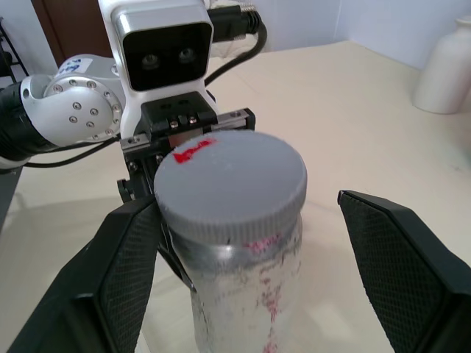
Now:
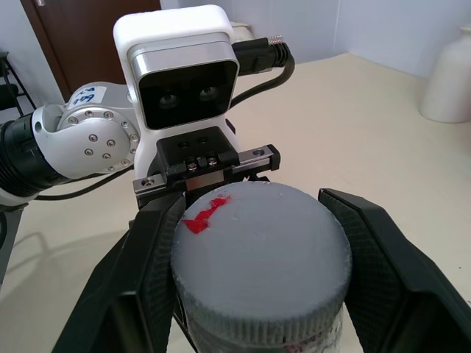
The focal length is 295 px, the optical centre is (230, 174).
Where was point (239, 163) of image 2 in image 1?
[217, 123]
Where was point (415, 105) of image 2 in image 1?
[408, 95]
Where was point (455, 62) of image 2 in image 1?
[449, 54]
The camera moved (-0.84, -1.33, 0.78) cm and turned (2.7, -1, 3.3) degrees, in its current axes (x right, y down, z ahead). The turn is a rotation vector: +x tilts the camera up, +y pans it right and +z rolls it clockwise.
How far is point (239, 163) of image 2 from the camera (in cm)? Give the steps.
In image 1: (217, 123)
Lens distortion: small
With the camera's turn undone = (217, 123) rotated by (-2.7, 1, -3.3) degrees = (220, 138)
Disparity in y = 138 - 163 = -25 px
Pixels from centre = 138 - 174 = -36 px
Depth = (focal length × move down - pixels from centre × move ahead) / disparity = (295 × (-1.33) - (-36) × 0.78) / (-25) = (-392.35 - (-28.08)) / (-25) = -364.27 / (-25) = 14.6 cm
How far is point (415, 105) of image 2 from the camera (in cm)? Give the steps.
In image 1: (408, 95)
Lens distortion: small
With the camera's turn undone = (408, 95) rotated by (-2.7, 1, -3.3) degrees = (408, 99)
Disparity in x = 408 - 415 = -7 px, too small to triangulate
Depth by eye ≈ 55.0 cm
